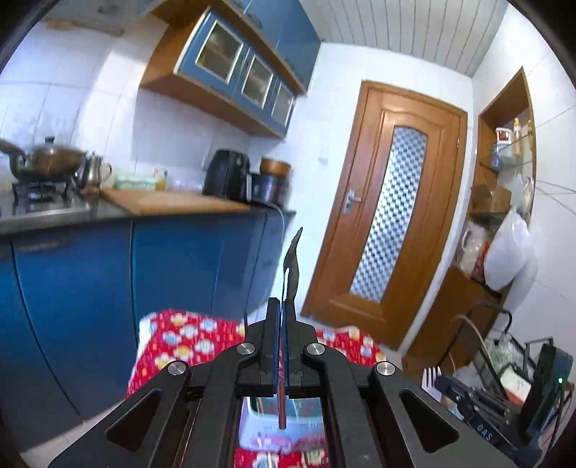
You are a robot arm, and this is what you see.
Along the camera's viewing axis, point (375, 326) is 1.539 m out.
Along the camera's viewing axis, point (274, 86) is 1.191 m out.
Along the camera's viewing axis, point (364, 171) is 1.426 m out.
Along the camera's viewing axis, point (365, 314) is 1.559 m out.
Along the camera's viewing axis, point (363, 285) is 1.549 m out.
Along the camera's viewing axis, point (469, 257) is 0.953 m out.
